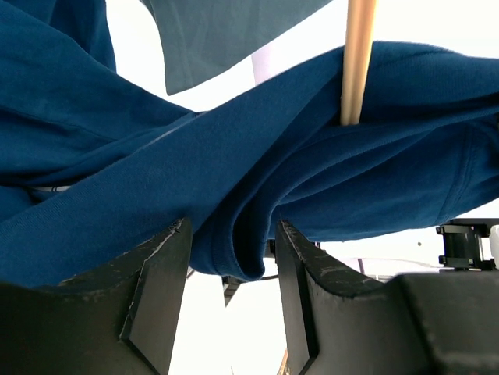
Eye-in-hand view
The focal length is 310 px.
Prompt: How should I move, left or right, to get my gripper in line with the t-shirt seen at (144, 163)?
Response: left

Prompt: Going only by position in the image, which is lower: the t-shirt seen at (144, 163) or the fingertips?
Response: the fingertips

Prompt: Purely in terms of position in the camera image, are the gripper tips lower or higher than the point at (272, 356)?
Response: higher

